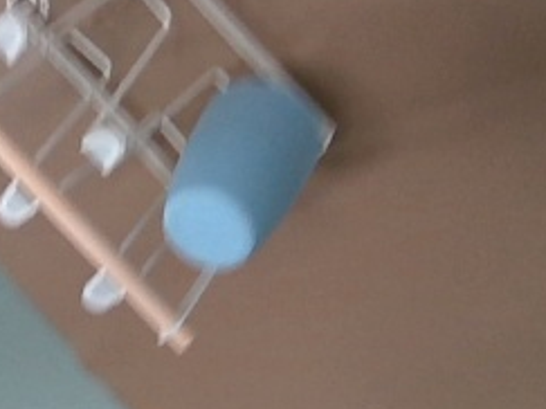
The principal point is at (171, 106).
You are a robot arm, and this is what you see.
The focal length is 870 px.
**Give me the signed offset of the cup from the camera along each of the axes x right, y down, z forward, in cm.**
(3.8, 3.7, 47.4)

